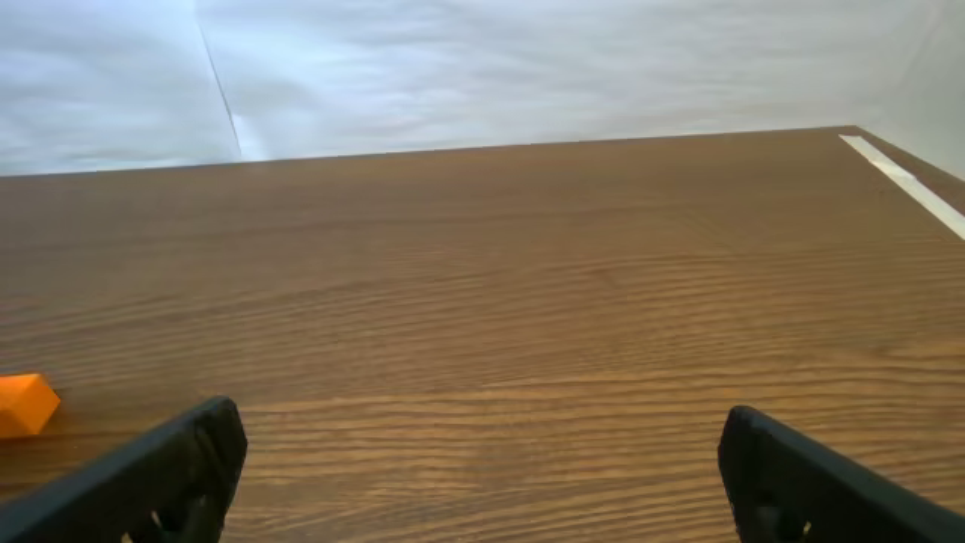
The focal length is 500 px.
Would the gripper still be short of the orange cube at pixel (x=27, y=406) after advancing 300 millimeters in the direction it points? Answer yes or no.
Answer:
No.
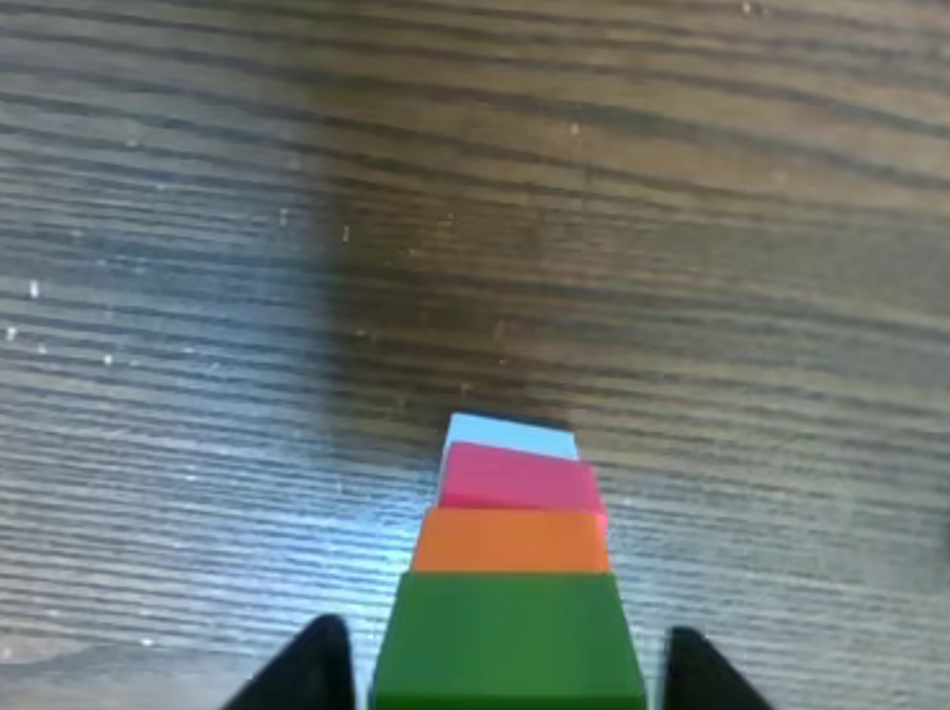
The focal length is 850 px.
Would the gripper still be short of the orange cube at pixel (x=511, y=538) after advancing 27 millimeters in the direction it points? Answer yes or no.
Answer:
No.
